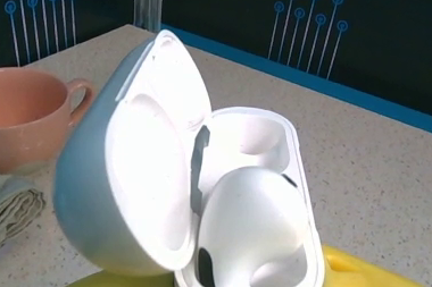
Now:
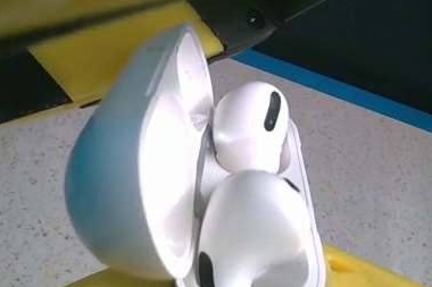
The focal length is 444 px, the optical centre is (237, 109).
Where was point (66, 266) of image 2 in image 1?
hidden
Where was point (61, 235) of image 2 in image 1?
hidden
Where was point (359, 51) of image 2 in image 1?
out of view
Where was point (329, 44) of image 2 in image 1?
[407, 74]
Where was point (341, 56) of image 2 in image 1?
[420, 85]
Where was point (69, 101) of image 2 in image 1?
moved
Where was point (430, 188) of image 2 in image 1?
out of view
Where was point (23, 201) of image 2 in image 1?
hidden
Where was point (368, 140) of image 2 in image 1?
out of view
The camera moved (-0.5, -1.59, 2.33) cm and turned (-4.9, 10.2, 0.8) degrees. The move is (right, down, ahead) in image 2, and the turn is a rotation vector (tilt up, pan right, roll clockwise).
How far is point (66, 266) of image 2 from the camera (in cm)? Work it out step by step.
Match in image 1: hidden, so can't triangulate
Depth by eye ~ 34.2 cm
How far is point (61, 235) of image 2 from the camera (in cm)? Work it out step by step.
Match in image 1: hidden, so can't triangulate
Depth by eye ~ 36.4 cm
